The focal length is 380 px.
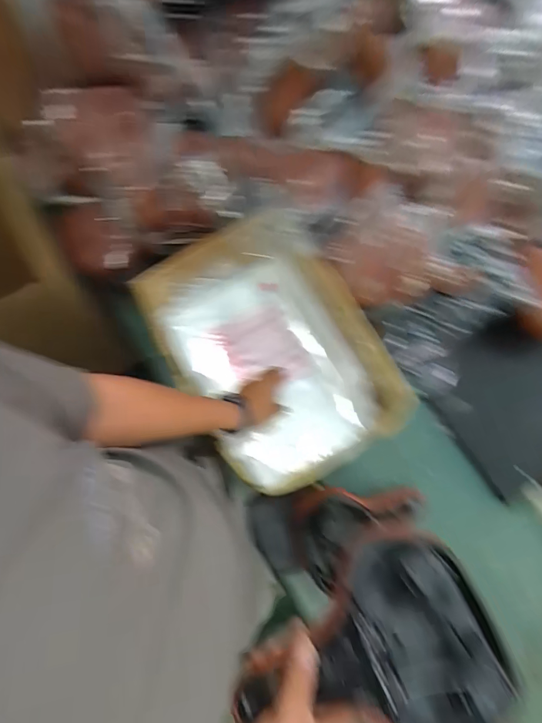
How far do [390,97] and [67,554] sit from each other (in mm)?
655

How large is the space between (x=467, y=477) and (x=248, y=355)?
1.612 feet

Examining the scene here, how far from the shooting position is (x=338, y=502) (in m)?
0.682

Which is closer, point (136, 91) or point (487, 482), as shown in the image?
point (136, 91)

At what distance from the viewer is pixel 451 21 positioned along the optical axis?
1.745 feet

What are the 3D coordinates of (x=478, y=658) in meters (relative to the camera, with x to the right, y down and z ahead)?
(0.173, 0.246, 0.318)

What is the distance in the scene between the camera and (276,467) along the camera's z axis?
2.328ft

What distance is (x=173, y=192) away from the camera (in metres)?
0.689

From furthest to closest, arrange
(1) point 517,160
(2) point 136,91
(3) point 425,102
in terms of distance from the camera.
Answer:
(1) point 517,160
(2) point 136,91
(3) point 425,102

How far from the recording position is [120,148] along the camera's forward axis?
671mm

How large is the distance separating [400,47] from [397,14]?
118 mm

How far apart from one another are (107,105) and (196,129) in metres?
0.153

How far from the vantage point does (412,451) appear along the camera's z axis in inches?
29.73

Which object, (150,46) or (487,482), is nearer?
(150,46)

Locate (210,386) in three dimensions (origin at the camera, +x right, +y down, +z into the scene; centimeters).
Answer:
(-11.8, 4.9, 74.3)

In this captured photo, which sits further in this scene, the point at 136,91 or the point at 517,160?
the point at 517,160

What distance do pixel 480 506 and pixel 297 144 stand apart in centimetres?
72.4

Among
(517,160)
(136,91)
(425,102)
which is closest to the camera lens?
(425,102)

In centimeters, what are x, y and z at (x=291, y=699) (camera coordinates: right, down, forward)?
(1.7, 28.9, 32.8)

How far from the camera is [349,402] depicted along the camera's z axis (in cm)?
74.5

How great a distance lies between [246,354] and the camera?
77.0 cm

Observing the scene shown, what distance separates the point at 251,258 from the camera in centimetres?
67.6

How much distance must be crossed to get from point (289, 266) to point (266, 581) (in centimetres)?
59.4
